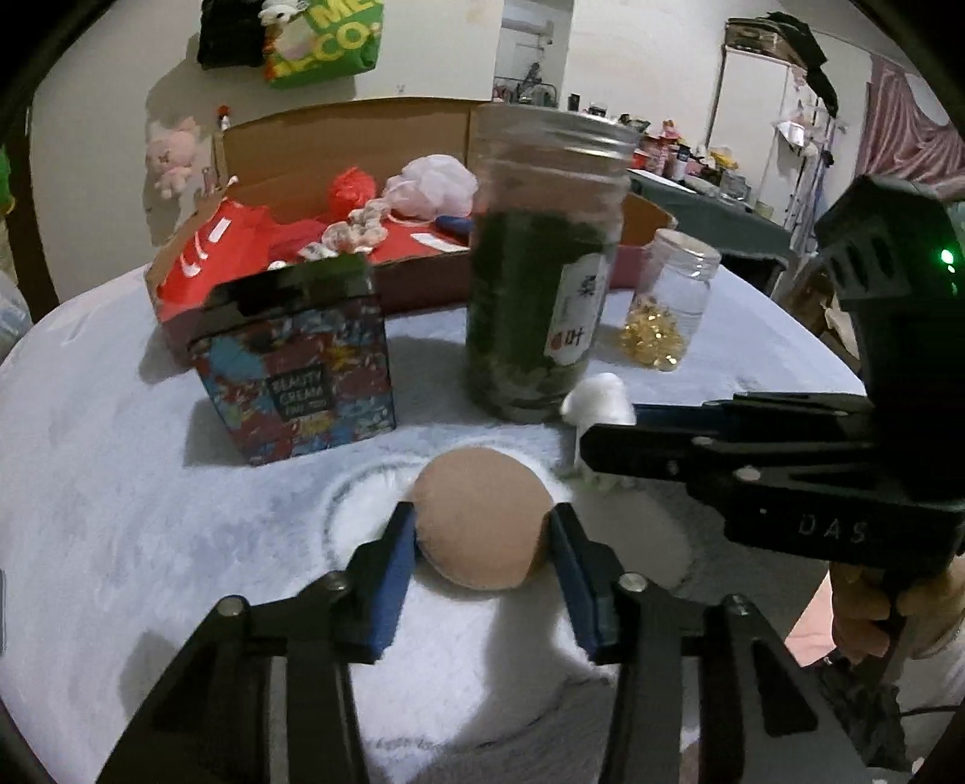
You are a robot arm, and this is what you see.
(1) Width of the round tan puff please. I need it in centimetres.
Solution: 4.6 centimeters
(2) What's farther from the viewpoint: the roll or the round tan puff?
Solution: the roll
(3) depth of the cardboard box at (362,150)
I need it in centimetres.
Solution: 31.3 centimeters
(4) Tell me how far into the scene the patterned cream box at (301,374) sits, measured from the camera. I need it in centimetres.
Solution: 11.5 centimeters
